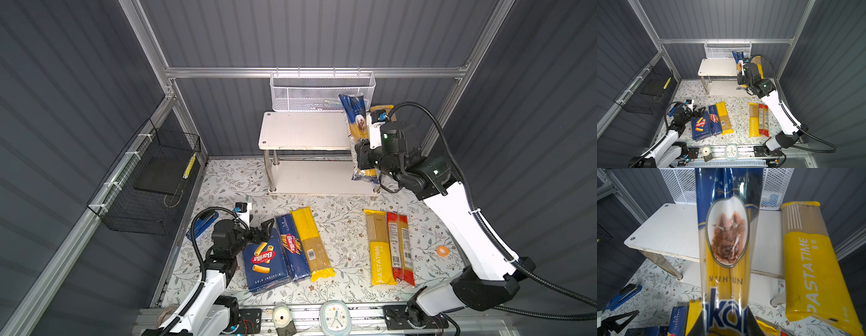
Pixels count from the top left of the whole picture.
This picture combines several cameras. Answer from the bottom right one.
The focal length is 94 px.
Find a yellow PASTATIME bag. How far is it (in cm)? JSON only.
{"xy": [807, 262], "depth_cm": 15.6}
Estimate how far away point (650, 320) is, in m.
0.453
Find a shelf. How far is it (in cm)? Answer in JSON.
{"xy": [666, 229], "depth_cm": 28.1}
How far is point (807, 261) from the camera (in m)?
0.157
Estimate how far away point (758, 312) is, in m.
0.434
